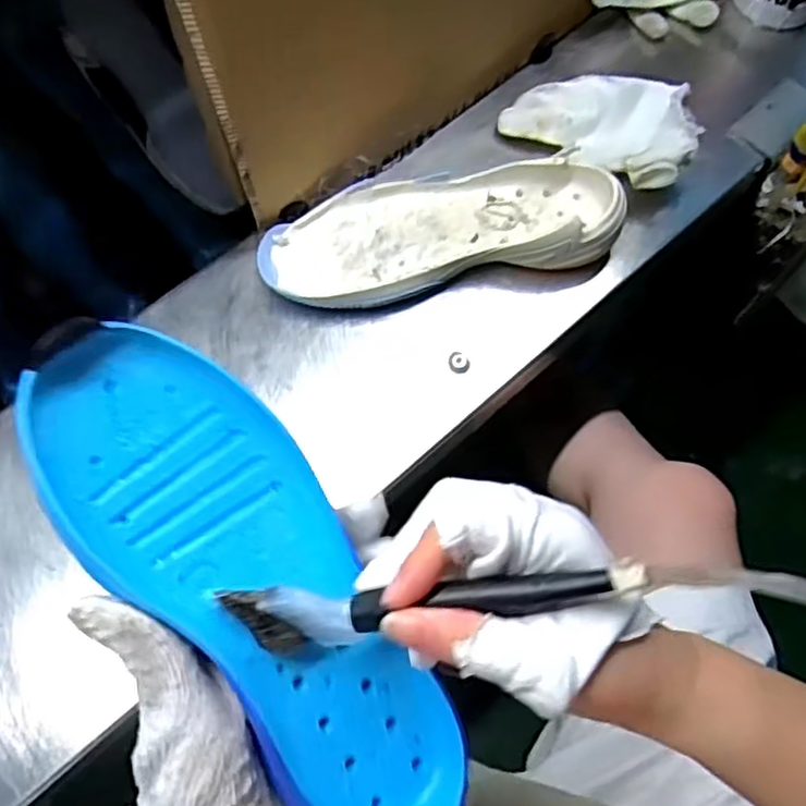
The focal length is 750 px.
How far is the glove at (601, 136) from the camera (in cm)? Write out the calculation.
Edges: (524, 92), (691, 159)
Physical span ≈ 15.4 cm
Apparent span = √((691 − 524)² + (159 − 92)²) = 180 px
Distance = focal length × physical span ÷ apparent span = 750 × 15.4 ÷ 180 = 64.2 cm
